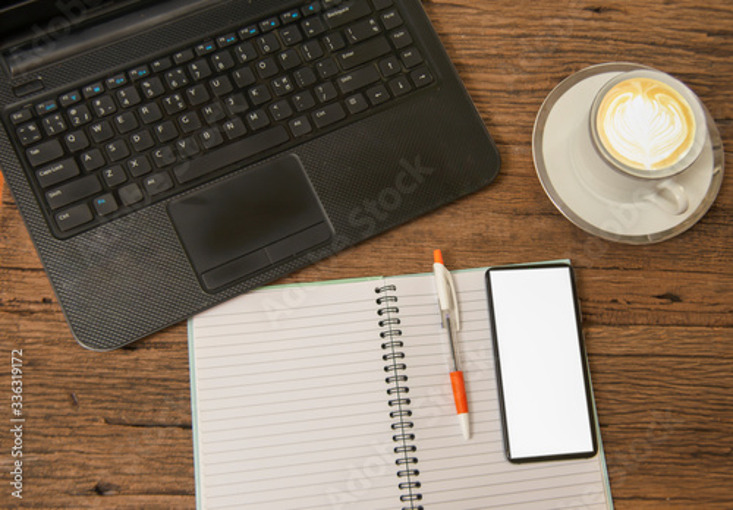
Would the smartphone at column 541, row 364 go between two walls 100 mm apart? Write 1 for yes and 0 for no. 1
The white saucer at column 594, row 200: how wide? About 146 mm.
The coffee cup at column 641, row 139: how wide? About 85 mm.
How far away from the viewer does the pen clip at column 446, row 295 sit? About 666 mm.
how long is the keyboard key at column 232, row 154 About 89 mm.
